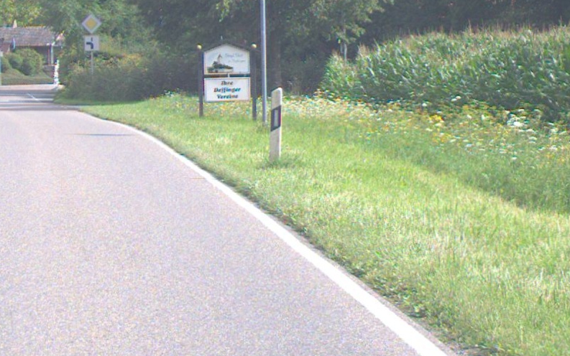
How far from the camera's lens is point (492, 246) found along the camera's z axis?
56.2 ft

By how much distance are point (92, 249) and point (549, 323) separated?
5980 millimetres

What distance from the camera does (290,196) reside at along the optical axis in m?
23.0

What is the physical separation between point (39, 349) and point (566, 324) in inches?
103

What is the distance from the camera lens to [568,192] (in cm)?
2470

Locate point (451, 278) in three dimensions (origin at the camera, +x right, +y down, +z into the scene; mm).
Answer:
(980, 589, 14699)

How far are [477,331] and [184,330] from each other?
4.96ft

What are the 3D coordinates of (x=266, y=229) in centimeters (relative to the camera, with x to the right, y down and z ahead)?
(-15, 41, 1987)

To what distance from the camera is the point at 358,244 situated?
1780 cm

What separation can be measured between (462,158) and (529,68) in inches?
566

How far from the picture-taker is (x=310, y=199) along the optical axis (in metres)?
22.2

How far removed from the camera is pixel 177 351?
11977 millimetres

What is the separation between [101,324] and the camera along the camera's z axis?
13.1 meters

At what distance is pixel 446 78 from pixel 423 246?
114ft

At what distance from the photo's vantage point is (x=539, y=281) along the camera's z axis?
46.3 feet

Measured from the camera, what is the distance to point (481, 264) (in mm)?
15295

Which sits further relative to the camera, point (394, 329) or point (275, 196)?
point (275, 196)

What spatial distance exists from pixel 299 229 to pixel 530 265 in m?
4.55

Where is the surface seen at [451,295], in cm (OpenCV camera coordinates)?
(94, 66, 1406)
